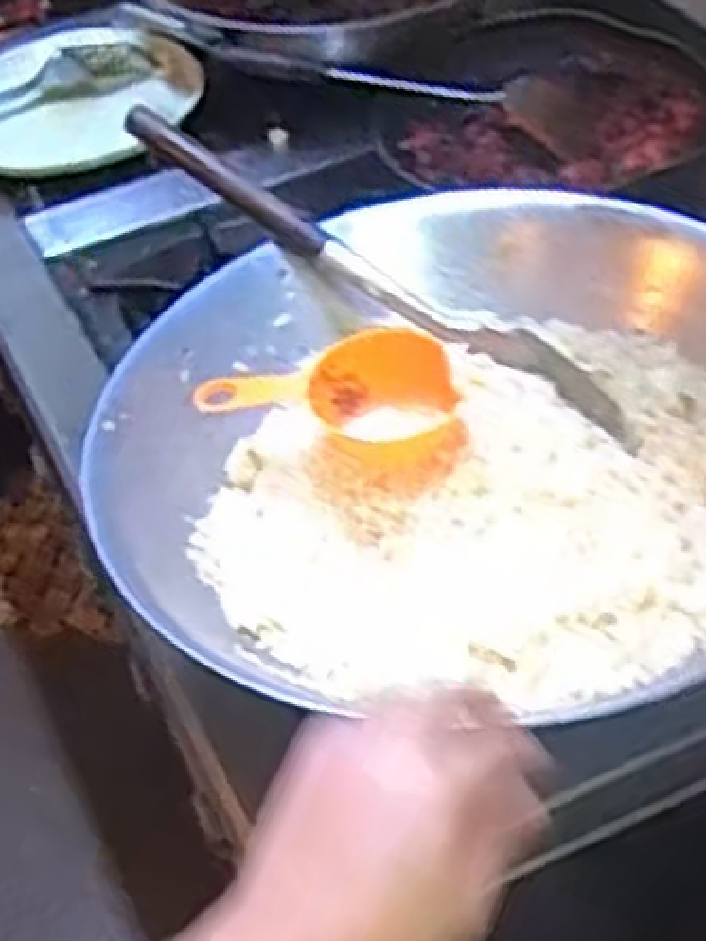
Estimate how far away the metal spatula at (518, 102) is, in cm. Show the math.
Edges: (219, 61), (601, 95)
Real span ≈ 36.5 cm
Span in the image = √((601 - 219)² + (95 - 61)²) = 384 px
Focal length ≈ 1300 px
Depth = focal length × real span / span in the image = 1300 × 36.5 / 384 = 123.6 cm
